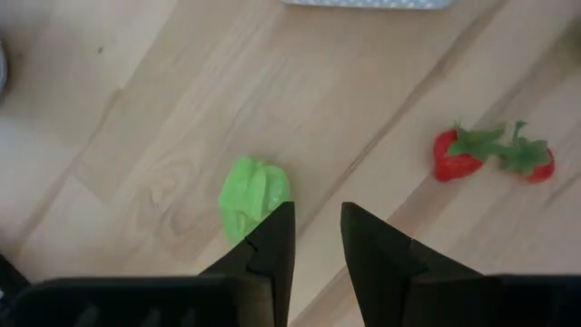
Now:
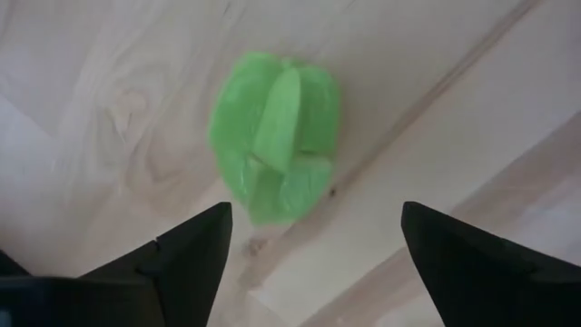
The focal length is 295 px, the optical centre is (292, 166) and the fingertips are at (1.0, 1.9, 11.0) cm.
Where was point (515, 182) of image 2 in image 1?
[397, 225]
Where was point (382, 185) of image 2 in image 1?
[323, 230]
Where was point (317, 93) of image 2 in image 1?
[274, 180]
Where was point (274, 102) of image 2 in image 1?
[253, 184]
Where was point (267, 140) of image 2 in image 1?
[250, 205]
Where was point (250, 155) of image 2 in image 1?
[241, 213]
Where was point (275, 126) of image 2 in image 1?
[254, 197]
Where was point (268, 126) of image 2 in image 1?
[250, 197]
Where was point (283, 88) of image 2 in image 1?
[257, 177]
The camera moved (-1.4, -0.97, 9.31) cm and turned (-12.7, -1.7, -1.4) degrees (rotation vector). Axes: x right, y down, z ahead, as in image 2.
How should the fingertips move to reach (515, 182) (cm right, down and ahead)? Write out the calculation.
In image 1: (397, 225)
Lens distortion: small
Without the rotation = (397, 225) rotated by (12.7, 1.7, 1.4) degrees = (404, 162)
Shift in x = 404 - 515 = -111 px
Pixels from centre = 404 - 292 = 112 px
Depth = (focal length * move right - pixels from centre * move ahead) / shift = (295 * (-1.4) - 112 * 9.31) / (-111) = (-413 - 1042.72) / (-111) = -1455.72 / (-111) = 13.1 cm
Right of the camera = (x - centre x) * depth / focal length = (515 - 292) * 13.1 / 295 = 9.9 cm
Down from the camera = (y - centre y) * depth / focal length = (182 - 166) * 13.1 / 295 = 0.7 cm
Offset = (right, down, depth) - fingertips = (9.9, 0.7, 13.1) - (1.0, 1.9, 11.0) = (8.9, -1.2, 2.1) cm
Between the fingers? no
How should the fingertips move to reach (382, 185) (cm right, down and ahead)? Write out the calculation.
In image 1: (323, 230)
Lens distortion: small
Without the rotation = (323, 230) rotated by (12.7, 1.7, 1.4) degrees = (330, 165)
Shift in x = 330 - 382 = -52 px
Pixels from centre = 330 - 292 = 38 px
Depth = (focal length * move right - pixels from centre * move ahead) / shift = (295 * (-1.4) - 38 * 9.31) / (-52) = (-413 - 353.78) / (-52) = -766.78 / (-52) = 14.7 cm
Right of the camera = (x - centre x) * depth / focal length = (382 - 292) * 14.7 / 295 = 4.5 cm
Down from the camera = (y - centre y) * depth / focal length = (185 - 166) * 14.7 / 295 = 0.9 cm
Offset = (right, down, depth) - fingertips = (4.5, 0.9, 14.7) - (1.0, 1.9, 11.0) = (3.5, -1.0, 3.7) cm
Between the fingers? no
